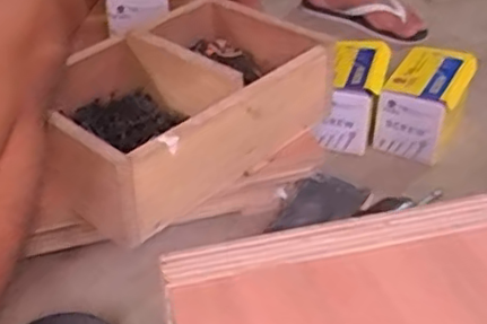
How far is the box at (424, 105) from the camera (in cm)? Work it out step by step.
Edge pixels: (440, 48), (403, 157)
Physical size ≈ 16.9 cm
Apparent size = √((440 - 403)² + (157 - 48)²) = 115 px
Focal length ≈ 690 px
Depth = focal length × physical size / apparent size = 690 × 16.9 / 115 = 101.4 cm
